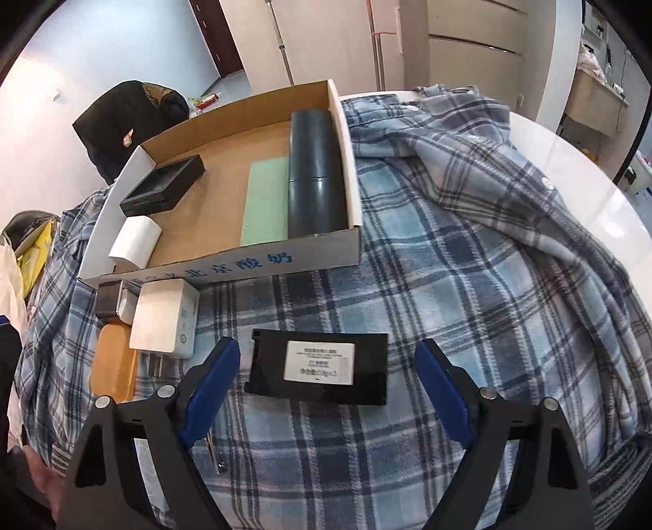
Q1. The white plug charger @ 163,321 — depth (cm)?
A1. 12.8cm

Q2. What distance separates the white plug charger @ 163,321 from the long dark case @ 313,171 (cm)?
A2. 13.8cm

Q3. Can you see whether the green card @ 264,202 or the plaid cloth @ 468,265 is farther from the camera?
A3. the green card

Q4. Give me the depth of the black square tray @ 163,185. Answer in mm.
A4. 175mm

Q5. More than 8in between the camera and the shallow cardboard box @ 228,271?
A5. nope

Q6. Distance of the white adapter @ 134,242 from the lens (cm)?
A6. 16.0cm

